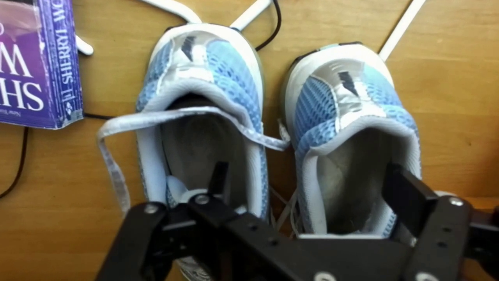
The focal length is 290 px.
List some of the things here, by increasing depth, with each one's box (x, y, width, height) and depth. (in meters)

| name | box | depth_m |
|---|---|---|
| light blue sneaker | [98, 24, 189, 195] | 0.135 |
| light blue sneaker | [282, 43, 139, 195] | 0.146 |
| purple paperback book | [0, 0, 83, 129] | 0.192 |
| white metal rod | [76, 35, 18, 21] | 0.211 |
| white metal rod | [379, 0, 46, 61] | 0.224 |

